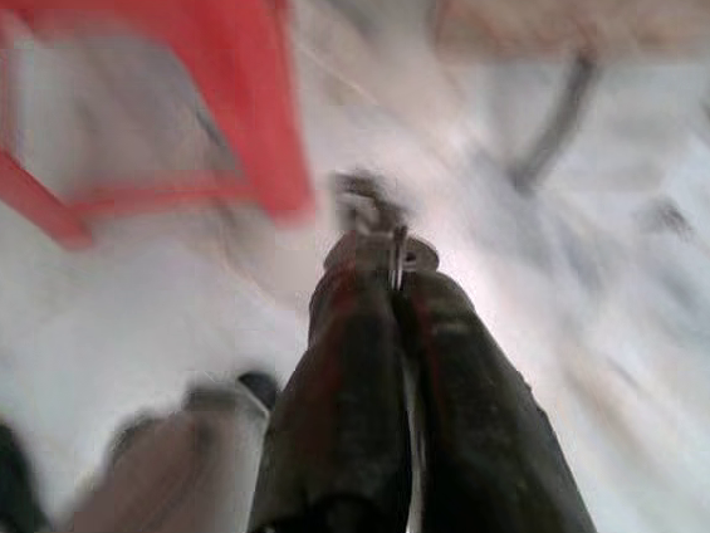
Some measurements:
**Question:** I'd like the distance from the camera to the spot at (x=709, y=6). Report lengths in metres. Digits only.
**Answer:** 0.419

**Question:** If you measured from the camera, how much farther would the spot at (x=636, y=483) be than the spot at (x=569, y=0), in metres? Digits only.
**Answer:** 0.286

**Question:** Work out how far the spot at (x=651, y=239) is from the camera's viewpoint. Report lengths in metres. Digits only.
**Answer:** 0.738

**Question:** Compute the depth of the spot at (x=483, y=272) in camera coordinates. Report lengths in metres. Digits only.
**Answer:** 0.701

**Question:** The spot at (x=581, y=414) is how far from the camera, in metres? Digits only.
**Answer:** 0.687

